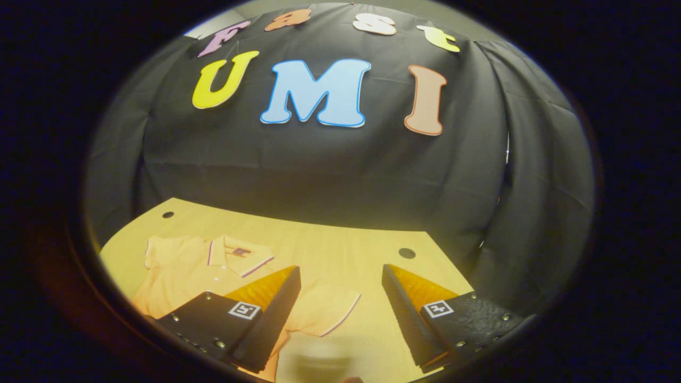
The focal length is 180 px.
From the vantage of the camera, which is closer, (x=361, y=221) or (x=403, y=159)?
(x=403, y=159)

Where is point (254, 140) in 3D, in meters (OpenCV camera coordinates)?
(-0.295, -0.217, 0.498)

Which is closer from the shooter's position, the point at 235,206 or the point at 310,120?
the point at 310,120

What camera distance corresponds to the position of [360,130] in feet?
1.611

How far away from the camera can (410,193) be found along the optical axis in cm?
55.7

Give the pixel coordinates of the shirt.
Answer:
[202, 265]

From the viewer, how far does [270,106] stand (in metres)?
0.462

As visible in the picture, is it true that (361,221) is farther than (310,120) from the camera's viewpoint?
Yes

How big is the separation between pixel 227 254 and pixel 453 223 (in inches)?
29.58

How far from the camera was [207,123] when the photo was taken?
1.493 feet

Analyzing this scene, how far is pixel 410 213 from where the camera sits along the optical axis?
0.580 m

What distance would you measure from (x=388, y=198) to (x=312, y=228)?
27.5 centimetres

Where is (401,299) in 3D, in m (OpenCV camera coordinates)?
(0.040, 0.077, 0.086)

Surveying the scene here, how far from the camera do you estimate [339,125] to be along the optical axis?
1.601ft

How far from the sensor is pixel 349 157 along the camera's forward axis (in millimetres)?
522

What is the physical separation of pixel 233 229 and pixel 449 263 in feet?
2.118

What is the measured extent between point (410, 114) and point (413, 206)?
1.188 feet

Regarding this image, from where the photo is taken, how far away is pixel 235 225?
0.446m
